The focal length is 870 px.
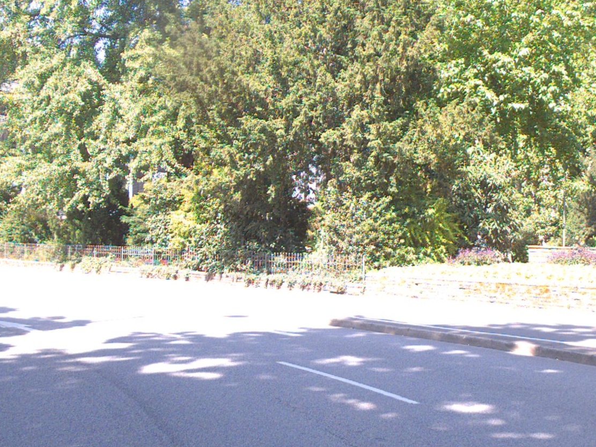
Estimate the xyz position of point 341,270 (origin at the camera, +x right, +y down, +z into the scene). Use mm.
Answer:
(1165, 1198, 23413)

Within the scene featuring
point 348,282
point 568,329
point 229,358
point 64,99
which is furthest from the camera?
point 64,99

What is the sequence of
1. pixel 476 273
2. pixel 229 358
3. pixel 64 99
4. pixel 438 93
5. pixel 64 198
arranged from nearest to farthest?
pixel 229 358 < pixel 476 273 < pixel 438 93 < pixel 64 99 < pixel 64 198

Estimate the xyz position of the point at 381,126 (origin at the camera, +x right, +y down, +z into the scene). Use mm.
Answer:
(2170, -2394, 22464)

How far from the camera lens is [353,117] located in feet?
72.8

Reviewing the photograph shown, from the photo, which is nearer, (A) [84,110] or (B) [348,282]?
(B) [348,282]

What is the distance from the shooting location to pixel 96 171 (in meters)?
31.4

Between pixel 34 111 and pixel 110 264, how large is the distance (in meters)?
6.01

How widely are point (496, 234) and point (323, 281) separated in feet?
20.1

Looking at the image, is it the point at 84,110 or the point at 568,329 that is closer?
the point at 568,329

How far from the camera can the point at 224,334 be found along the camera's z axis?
13.7 metres

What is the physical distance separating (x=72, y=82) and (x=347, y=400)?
82.4 feet

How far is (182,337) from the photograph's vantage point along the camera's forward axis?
43.1ft

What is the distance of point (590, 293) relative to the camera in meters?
17.4

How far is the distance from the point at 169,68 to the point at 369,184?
7.07 meters

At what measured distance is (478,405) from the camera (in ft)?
25.8

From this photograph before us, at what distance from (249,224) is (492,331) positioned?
13.7 metres

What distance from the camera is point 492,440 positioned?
254 inches

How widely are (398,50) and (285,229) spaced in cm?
640

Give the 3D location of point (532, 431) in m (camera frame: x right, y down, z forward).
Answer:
(1.86, 1.57, 6.78)

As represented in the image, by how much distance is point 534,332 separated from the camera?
13291 millimetres

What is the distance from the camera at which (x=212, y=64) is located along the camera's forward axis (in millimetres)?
23543

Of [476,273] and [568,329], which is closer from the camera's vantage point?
[568,329]
